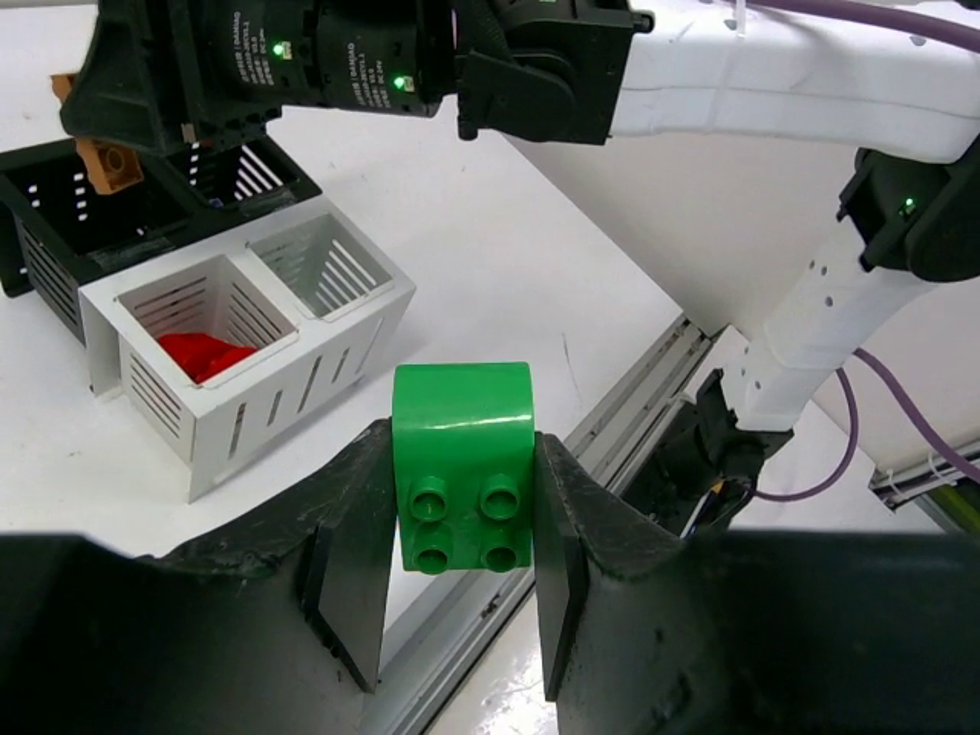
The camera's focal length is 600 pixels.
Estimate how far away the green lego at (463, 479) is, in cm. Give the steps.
True size ≈ 4.9 cm
Edge pixels: (462, 365), (465, 569)
Size in the image = √((465 − 462)² + (569 − 365)²) = 204 px
Depth = focal length × true size / size in the image = 600 × 4.9 / 204 = 14.4 cm
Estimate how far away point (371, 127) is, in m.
0.74
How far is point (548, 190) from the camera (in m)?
0.84
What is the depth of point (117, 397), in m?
0.44
